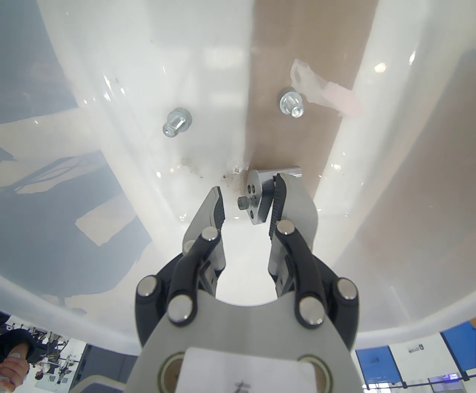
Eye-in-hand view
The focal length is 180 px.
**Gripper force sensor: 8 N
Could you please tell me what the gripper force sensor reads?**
The gripper force sensor reads 8 N.

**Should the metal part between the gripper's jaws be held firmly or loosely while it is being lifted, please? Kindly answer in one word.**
Firmly

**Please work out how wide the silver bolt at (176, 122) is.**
Around 1.2cm, I'd say.

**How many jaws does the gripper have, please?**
Two jaws

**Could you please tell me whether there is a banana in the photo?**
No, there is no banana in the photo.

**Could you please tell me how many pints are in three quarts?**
Six pints

